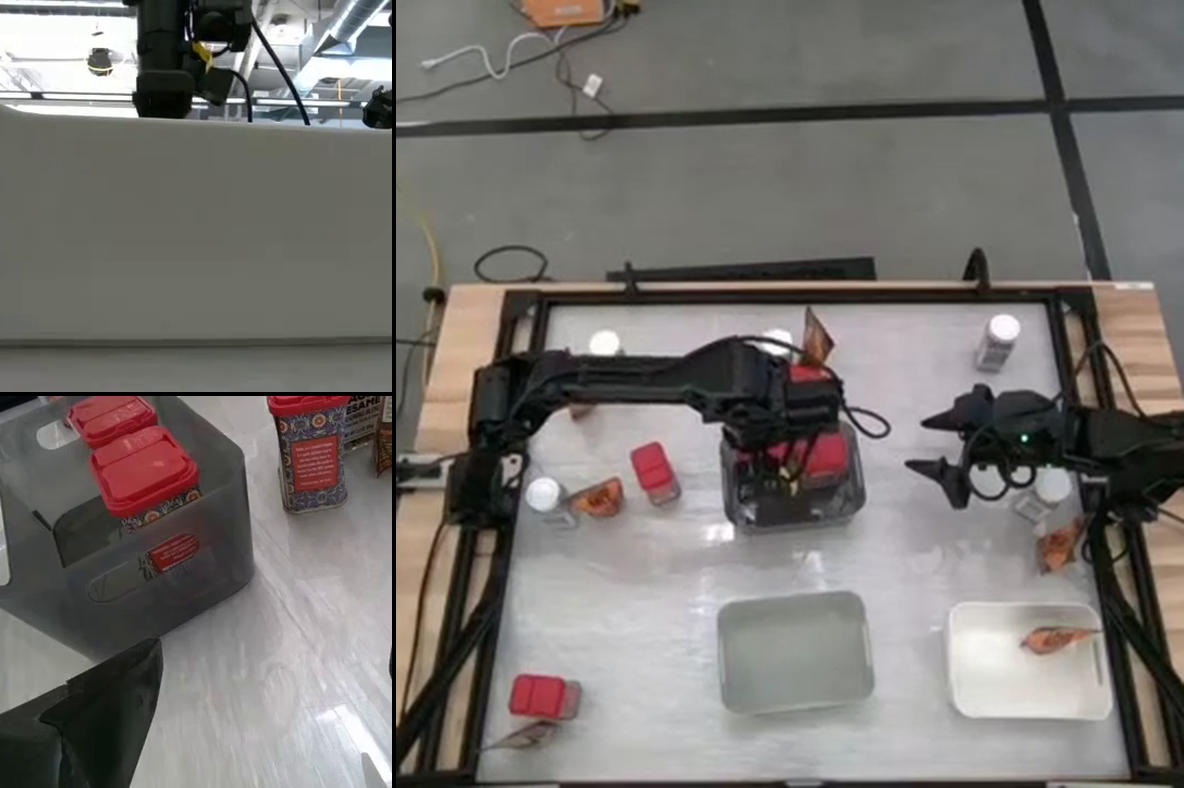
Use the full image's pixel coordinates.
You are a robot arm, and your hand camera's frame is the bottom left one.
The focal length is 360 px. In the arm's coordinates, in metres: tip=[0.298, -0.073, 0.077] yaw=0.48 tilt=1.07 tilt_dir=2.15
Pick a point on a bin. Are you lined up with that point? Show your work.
Bin: at (165, 581)
Where the gripper would land if lowered straight down: (298, 743)
Offset right in the picture ≈ -0.060 m
Offset up in the picture ≈ 0.072 m
Picture right, in the arm's axes = (cos(yaw), sin(yaw)) = (cos(0.48), sin(0.48)) = (0.887, 0.462)
Picture up, in the arm's axes = (-sin(yaw), cos(yaw)) = (-0.462, 0.887)
Move = offset right × picture right + offset up × picture up = -0.060 × (0.887, 0.462) + 0.072 × (-0.462, 0.887) = (-0.086, 0.036) m
Target = tip + move = (0.298, -0.073) + (-0.086, 0.036) = (0.212, -0.037) m
Distance to move = √((-0.086)² + 0.036²) = 0.093 m
Lined up (within 0.02 m)? 0.093 ≥ 0.02, so no
